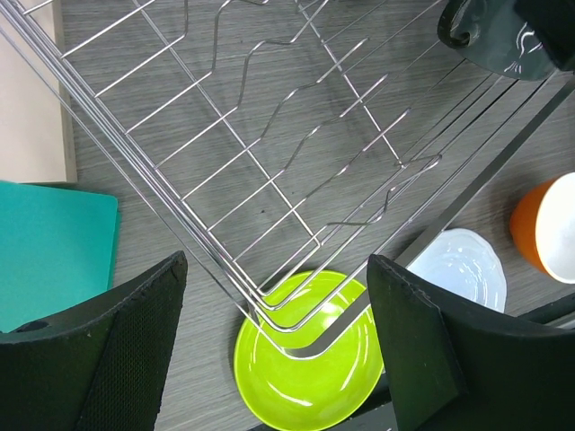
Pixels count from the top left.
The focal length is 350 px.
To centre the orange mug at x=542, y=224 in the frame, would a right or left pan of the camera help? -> Right
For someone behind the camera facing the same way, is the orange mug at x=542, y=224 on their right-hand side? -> Yes
